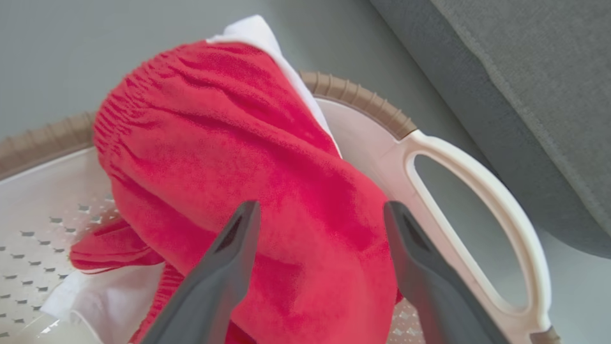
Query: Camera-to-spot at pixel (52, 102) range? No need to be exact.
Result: 29 cm
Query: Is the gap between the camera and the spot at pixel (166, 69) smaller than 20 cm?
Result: Yes
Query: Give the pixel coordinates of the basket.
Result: (361, 96)
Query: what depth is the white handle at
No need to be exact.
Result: 13 cm
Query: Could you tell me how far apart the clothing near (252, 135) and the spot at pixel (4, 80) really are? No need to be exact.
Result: 30 cm
